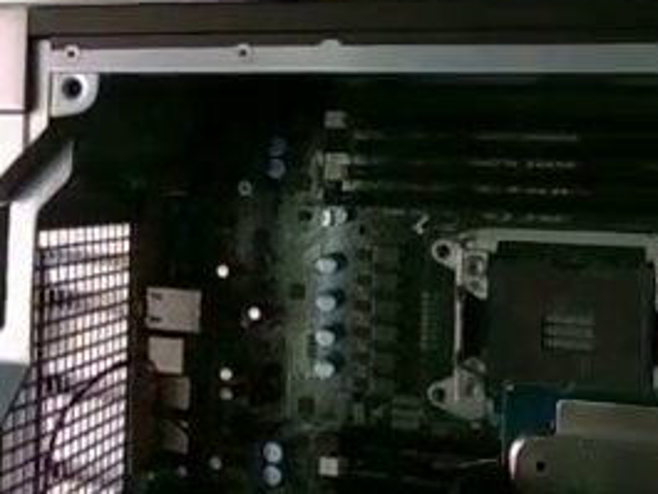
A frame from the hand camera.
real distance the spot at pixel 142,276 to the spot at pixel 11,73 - 124 millimetres.
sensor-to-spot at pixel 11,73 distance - 241 millimetres.
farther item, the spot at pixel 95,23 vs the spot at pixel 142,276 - The spot at pixel 142,276.
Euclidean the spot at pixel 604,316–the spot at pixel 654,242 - 29 millimetres.
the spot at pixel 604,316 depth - 338 millimetres.
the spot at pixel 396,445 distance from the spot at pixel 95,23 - 193 millimetres.
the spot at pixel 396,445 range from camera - 359 millimetres.
